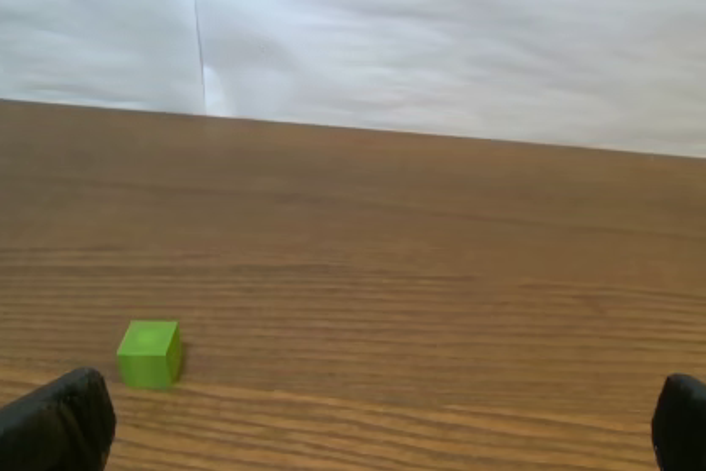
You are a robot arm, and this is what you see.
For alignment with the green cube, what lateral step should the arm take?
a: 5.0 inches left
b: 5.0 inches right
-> a
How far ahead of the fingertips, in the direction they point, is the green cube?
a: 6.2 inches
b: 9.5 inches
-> a
